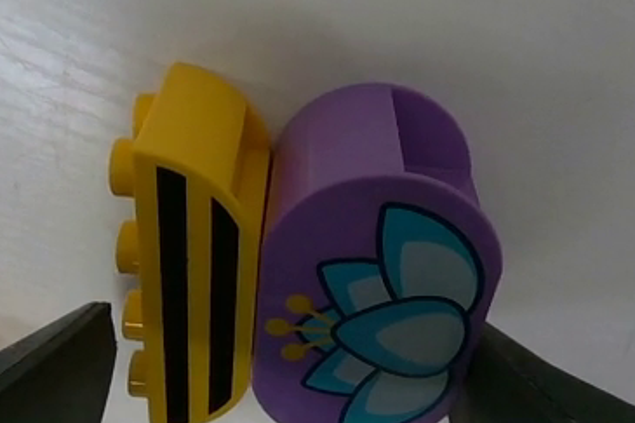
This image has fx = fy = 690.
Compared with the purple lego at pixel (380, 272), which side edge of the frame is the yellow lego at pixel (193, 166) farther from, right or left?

Right.

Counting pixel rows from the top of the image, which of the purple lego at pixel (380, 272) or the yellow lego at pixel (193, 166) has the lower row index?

The yellow lego.

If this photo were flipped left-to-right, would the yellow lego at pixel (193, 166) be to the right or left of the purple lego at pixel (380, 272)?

Right.

